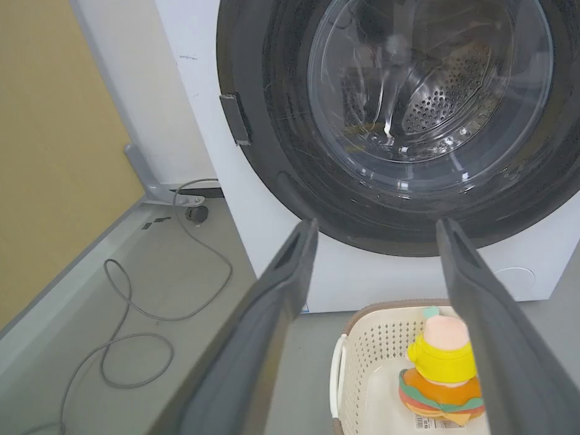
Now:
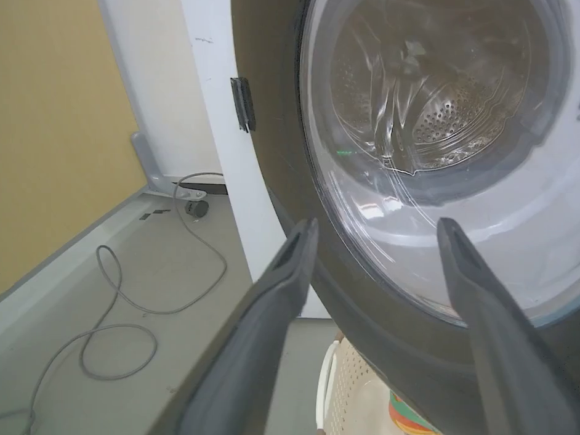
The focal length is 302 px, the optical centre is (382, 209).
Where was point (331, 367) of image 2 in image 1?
[341, 359]
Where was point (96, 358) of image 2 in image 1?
[116, 368]
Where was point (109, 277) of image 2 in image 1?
[118, 289]
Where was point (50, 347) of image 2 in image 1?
[70, 362]
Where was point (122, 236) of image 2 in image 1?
[126, 247]
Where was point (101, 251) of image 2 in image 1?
[109, 264]
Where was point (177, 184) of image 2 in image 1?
[175, 192]
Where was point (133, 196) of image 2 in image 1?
[133, 207]
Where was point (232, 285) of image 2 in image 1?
[238, 287]
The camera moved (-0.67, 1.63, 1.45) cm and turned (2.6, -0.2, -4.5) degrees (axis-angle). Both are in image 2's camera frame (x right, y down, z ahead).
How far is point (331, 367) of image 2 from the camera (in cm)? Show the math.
In image 1: (341, 359)
Lens distortion: small
Corrected for the turn = (341, 359) rotated by (-2.6, 0.2, 4.5) degrees = (329, 373)
Parallax in y = 373 - 367 = 6 px, too small to triangulate
Depth by eye: about 42.4 cm
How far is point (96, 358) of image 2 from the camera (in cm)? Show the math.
In image 1: (116, 368)
Lens distortion: too large to triangulate
Depth by eye: about 57.0 cm
